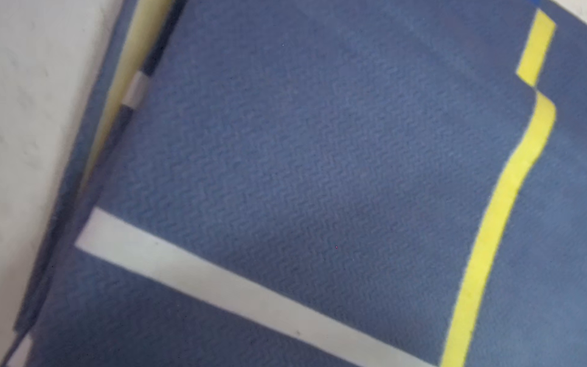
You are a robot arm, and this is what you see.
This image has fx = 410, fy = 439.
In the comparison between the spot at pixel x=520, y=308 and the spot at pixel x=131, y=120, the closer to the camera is the spot at pixel x=131, y=120.
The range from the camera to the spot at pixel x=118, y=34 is 10 centimeters.
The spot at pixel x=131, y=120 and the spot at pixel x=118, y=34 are 2 centimeters apart.
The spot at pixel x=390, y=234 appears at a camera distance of 11 centimeters.
